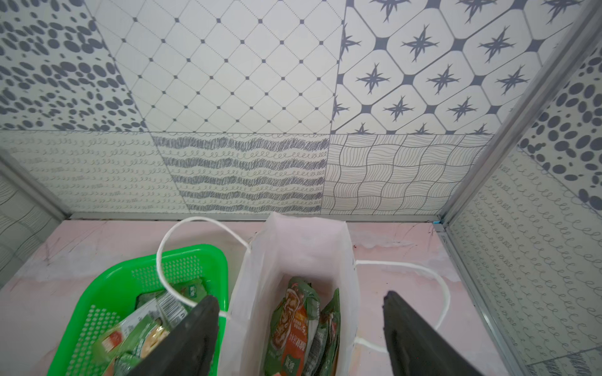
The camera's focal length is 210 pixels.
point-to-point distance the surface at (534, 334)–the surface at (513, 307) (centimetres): 5
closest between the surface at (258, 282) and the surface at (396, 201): surface at (258, 282)
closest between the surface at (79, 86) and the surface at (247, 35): surface at (247, 35)
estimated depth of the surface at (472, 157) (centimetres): 53
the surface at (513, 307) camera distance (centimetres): 47
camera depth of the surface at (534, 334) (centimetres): 43
